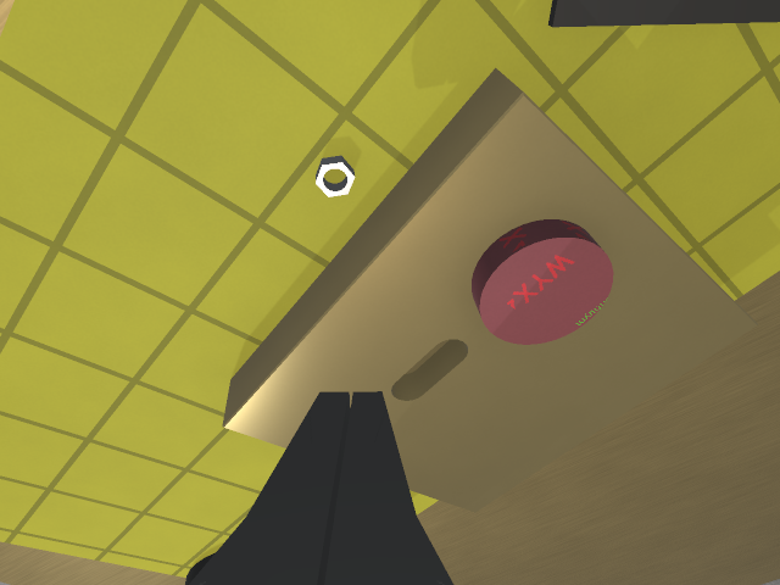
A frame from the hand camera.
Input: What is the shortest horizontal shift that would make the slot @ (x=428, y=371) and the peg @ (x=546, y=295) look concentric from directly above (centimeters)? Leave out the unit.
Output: 4.7
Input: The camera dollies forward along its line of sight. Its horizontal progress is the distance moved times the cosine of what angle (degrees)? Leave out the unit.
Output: 51
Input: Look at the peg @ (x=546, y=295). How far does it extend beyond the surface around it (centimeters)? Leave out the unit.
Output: 0.9
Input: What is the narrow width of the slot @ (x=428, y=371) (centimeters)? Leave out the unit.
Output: 1.2
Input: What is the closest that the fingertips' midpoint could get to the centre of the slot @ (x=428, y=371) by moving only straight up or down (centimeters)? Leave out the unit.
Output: 3.9
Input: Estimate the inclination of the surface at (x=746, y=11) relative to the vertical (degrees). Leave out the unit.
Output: 90
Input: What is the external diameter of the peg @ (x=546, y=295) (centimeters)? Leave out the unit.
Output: 3.8
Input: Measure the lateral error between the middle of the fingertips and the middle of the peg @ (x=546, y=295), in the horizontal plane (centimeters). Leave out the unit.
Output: 5.6
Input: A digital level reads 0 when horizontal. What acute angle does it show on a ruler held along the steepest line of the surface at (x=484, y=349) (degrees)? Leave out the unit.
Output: 0
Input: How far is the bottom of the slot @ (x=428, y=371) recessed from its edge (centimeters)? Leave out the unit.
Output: 1.2
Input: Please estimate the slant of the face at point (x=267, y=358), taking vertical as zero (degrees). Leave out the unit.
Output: 0
